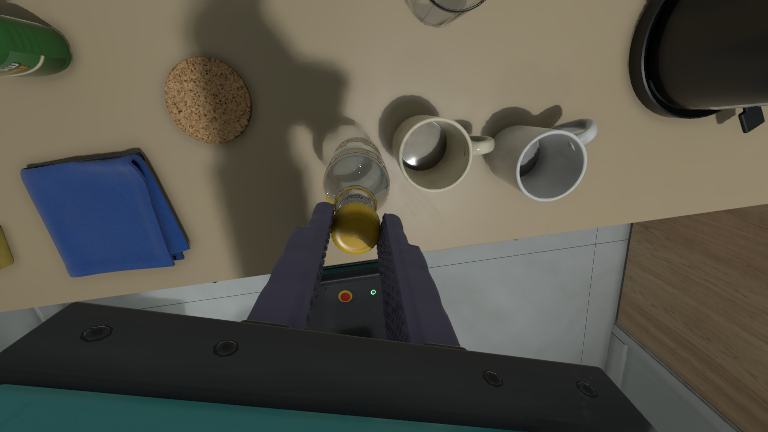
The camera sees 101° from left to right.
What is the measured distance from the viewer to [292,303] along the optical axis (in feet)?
0.325

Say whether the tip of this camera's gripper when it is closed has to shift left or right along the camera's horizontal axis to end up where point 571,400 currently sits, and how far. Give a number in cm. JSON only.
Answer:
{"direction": "right", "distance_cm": 6.0}

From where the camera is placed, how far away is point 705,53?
0.333 metres

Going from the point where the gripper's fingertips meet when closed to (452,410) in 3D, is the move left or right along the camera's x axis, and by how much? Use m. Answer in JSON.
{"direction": "right", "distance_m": 0.031}

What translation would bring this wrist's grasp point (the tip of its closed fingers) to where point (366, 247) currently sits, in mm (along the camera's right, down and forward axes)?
(7, 14, -8)

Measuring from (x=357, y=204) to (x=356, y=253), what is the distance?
0.031 m

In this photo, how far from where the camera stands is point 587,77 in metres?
0.414

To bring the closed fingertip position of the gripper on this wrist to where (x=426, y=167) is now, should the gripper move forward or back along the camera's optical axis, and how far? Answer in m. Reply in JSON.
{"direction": "forward", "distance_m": 0.225}

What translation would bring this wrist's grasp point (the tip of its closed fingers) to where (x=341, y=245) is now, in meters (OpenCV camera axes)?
(-0.008, 0.012, -0.010)

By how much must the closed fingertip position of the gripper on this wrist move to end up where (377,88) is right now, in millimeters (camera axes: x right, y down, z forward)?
(10, -166, 193)

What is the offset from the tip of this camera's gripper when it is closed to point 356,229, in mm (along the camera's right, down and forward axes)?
(1, 2, -13)

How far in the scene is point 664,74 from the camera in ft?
1.254

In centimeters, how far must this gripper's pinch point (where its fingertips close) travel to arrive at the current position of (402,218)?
25.9

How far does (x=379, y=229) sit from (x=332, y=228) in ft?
0.094

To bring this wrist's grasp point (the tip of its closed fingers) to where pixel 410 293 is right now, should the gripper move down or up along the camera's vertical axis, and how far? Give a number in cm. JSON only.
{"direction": "down", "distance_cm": 2.3}

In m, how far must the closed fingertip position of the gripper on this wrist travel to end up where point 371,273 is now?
0.911

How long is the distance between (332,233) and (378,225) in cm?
2.8

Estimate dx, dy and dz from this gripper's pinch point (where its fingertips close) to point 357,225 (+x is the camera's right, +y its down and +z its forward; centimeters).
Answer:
(0.2, 0.0, -1.3)

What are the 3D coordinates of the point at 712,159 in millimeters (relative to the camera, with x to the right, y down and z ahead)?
(478, -82, 465)

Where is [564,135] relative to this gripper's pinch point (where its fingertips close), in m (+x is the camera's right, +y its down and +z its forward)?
(0.216, -0.094, 0.143)
